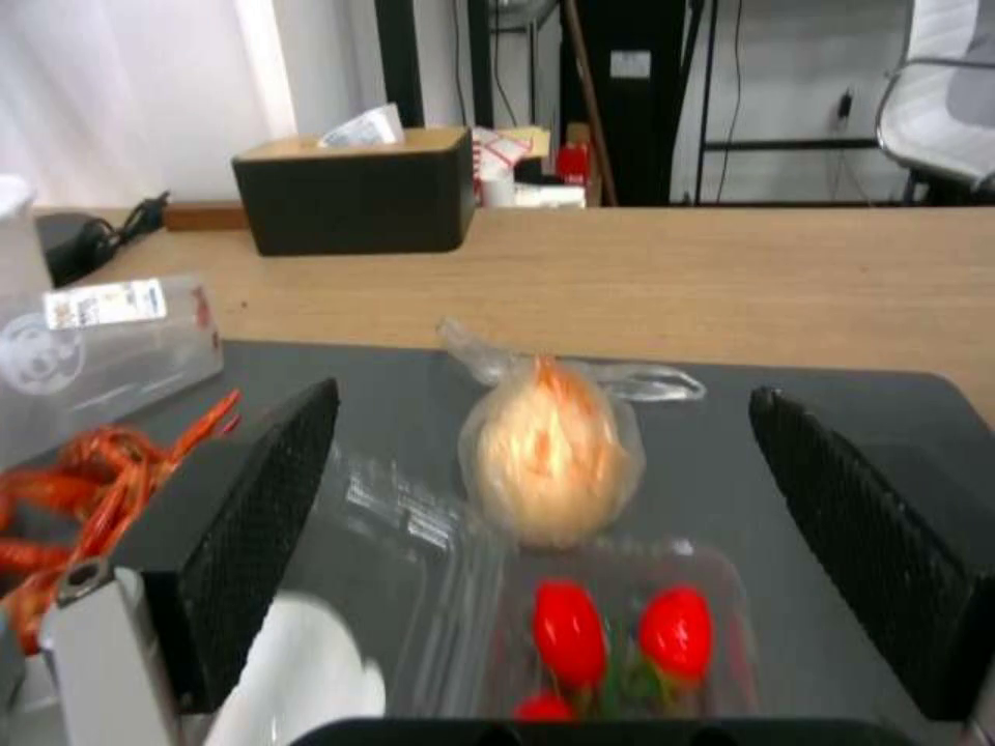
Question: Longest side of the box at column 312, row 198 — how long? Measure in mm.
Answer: 237

